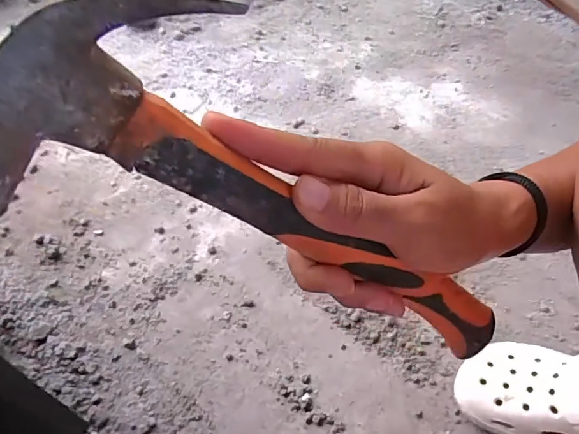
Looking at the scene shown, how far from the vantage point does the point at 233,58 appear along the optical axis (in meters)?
1.097

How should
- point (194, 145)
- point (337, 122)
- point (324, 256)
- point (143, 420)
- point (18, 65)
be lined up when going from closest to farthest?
point (18, 65) < point (194, 145) < point (324, 256) < point (143, 420) < point (337, 122)

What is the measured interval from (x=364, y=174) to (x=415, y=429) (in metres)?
0.411

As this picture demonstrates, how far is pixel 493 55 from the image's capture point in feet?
3.265

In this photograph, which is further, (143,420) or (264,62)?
(264,62)

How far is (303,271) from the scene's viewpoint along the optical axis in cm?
23.2

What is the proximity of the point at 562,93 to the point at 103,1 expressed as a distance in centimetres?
94.6

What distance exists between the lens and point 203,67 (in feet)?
3.550

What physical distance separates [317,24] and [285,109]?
0.341m

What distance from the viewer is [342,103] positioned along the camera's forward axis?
36.99 inches

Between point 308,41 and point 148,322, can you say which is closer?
point 148,322

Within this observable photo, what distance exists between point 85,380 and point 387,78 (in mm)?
742

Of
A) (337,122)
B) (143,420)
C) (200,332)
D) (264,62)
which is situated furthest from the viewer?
(264,62)

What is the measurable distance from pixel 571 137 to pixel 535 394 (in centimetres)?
50.8

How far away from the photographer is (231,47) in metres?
1.129

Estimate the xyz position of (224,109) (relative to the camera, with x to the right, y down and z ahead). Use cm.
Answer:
(-12.6, -21.5, 99.2)

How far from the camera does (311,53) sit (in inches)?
42.18

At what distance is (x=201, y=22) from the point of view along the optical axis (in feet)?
3.784

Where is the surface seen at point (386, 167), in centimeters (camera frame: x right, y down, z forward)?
(4.5, -2.3, 21.9)

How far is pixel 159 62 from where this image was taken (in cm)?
109.8

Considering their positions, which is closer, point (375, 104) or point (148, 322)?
point (148, 322)

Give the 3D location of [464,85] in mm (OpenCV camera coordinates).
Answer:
(349, -264, 925)

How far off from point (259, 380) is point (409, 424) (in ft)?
0.613
